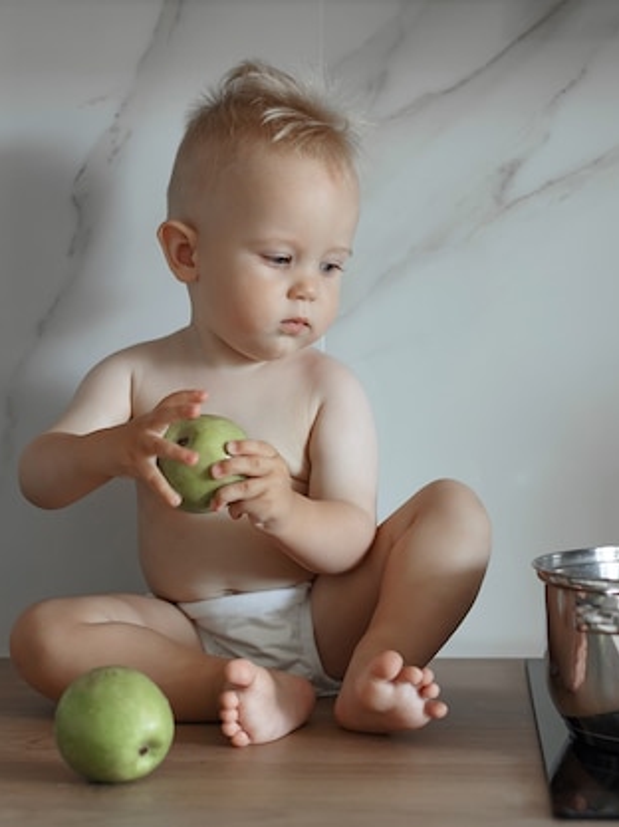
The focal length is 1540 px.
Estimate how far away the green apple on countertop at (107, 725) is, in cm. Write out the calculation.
Edges: (54, 725), (175, 725)
Physical size ≈ 8.3 cm
Size in pixels = 175 - 54 = 121 px
Depth = focal length · physical size / size in pixels = 1540 · 8.3 / 121 = 105.6 cm
